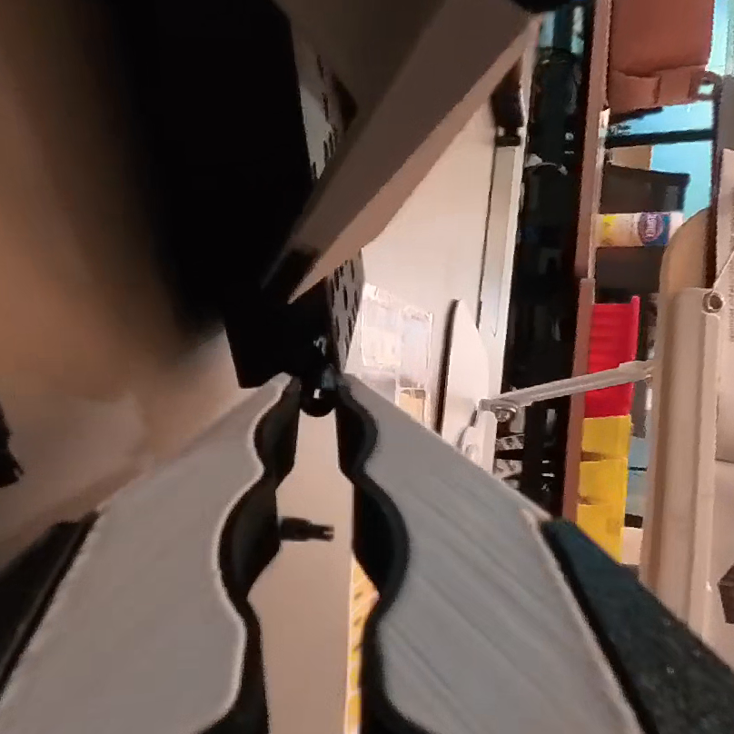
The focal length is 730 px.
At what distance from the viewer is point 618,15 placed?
2232 millimetres

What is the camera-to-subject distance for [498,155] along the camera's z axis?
24.21 inches

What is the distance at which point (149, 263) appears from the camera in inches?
5.99

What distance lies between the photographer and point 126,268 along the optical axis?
0.144 m

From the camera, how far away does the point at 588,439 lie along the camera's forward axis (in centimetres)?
179.8

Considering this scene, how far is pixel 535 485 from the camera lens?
74.16 inches

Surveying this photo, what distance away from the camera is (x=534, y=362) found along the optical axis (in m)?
2.015

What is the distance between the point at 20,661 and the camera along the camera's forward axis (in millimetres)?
71

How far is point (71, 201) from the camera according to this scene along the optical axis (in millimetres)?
129
